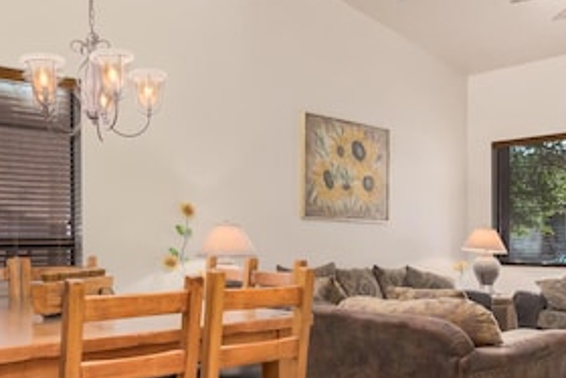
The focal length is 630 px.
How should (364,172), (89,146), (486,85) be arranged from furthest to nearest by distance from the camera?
(486,85), (364,172), (89,146)

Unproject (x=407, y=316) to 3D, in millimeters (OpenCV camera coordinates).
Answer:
(586, 607, 2972)

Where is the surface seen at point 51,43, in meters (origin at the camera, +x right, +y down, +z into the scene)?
(-1.50, -0.93, 4.10)

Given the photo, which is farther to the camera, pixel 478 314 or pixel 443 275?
pixel 443 275

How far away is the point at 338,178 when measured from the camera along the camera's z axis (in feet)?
19.5

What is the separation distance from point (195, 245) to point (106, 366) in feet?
10.5

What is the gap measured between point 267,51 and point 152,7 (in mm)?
1135

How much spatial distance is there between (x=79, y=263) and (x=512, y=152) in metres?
5.08

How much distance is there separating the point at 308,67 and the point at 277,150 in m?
0.86

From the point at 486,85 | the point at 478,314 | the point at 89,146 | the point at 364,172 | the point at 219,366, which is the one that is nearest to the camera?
the point at 219,366

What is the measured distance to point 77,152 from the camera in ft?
14.0

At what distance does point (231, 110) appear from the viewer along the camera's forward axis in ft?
16.9

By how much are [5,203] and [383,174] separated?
3.70 m

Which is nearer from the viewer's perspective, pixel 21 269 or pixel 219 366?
pixel 219 366

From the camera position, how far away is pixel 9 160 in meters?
3.97

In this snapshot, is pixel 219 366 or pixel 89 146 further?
pixel 89 146

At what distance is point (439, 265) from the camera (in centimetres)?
699

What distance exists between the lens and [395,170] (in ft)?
21.5

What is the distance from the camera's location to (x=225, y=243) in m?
4.50

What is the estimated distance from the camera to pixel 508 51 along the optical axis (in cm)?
677

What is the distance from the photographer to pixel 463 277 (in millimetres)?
7155

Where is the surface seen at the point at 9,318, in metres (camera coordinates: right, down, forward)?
(-0.99, 0.47, 2.24)

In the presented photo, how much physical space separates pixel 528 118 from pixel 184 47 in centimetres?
403
